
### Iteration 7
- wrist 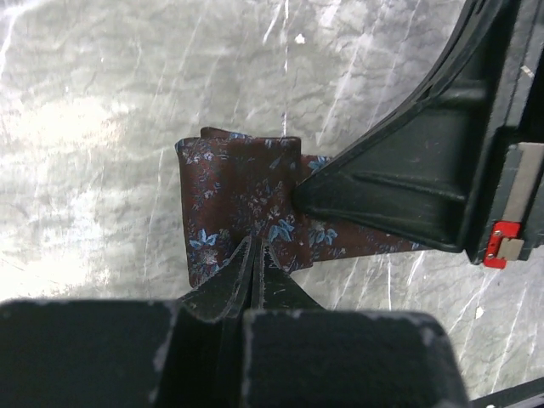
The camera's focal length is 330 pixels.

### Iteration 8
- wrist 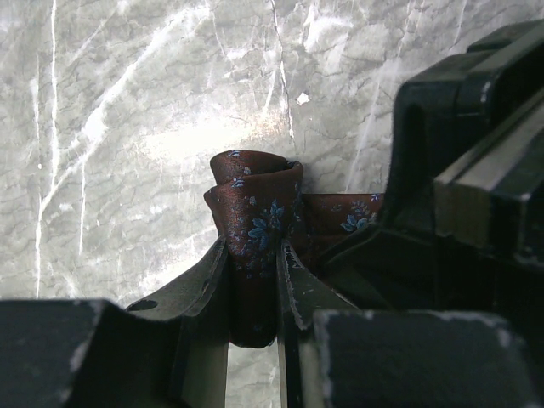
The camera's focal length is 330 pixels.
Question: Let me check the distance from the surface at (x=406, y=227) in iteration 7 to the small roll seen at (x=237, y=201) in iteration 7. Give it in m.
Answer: about 0.078 m

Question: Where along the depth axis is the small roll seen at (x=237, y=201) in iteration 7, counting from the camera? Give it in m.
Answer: about 0.153 m

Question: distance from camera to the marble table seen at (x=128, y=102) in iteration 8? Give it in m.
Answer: about 0.189 m

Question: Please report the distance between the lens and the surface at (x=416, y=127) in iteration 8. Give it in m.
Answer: about 0.062 m

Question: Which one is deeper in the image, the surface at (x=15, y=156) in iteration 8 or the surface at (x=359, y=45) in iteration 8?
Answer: the surface at (x=15, y=156) in iteration 8

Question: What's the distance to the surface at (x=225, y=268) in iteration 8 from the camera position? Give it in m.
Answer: about 0.115 m

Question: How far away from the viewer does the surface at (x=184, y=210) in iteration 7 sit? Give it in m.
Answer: about 0.150 m

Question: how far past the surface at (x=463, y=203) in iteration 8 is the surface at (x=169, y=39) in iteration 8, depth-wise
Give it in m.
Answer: about 0.140 m

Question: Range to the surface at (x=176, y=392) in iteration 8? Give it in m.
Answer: about 0.066 m

